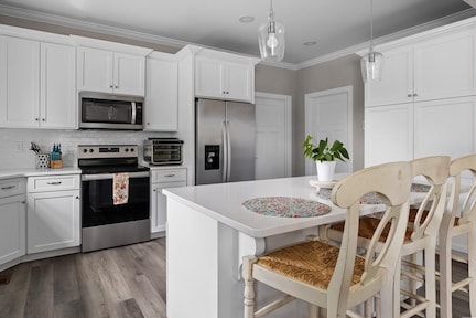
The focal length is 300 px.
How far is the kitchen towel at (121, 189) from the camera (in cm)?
326.8
